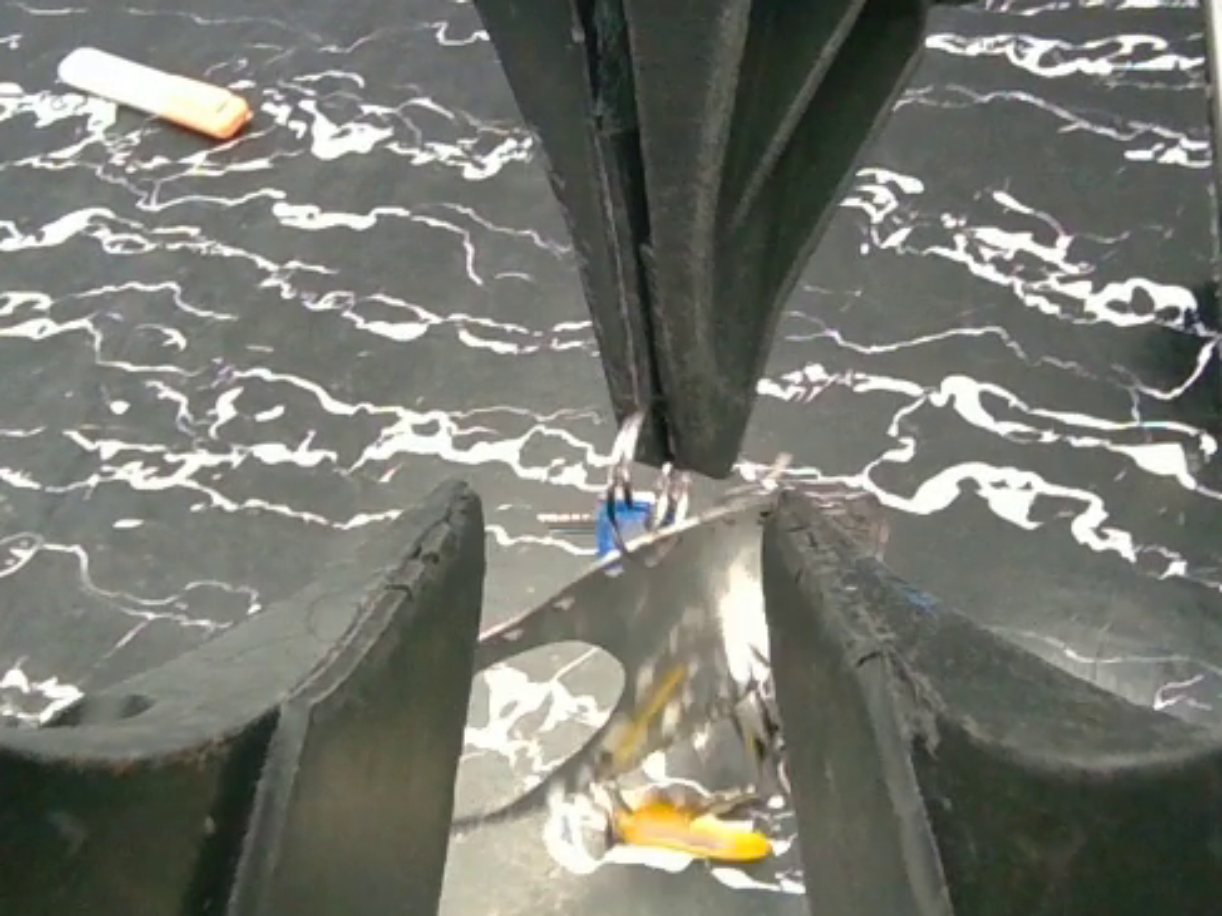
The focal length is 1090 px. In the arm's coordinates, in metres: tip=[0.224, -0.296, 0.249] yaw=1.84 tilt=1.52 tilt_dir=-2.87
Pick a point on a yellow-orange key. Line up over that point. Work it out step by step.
Yellow-orange key: at (696, 834)
Spot straight below the gripper: (663, 882)
Error right in the picture ≈ 0.011 m
Error up in the picture ≈ 0.013 m
Picture right, in the arm's axes = (cos(yaw), sin(yaw)) = (cos(1.84), sin(1.84)) = (-0.266, 0.964)
Picture up, in the arm's axes = (-sin(yaw), cos(yaw)) = (-0.964, -0.266)
Move = error right * picture right + error up * picture up = 0.011 * (-0.266, 0.964) + 0.013 * (-0.964, -0.266) = (-0.015, 0.007) m
Target = tip + move = (0.224, -0.296) + (-0.015, 0.007) = (0.209, -0.289) m
Length of the move = sqrt((-0.015)^2 + 0.007^2) = 0.017 m
Lined up to begin with (within 0.02 m)? 0.017 < 0.02, so yes
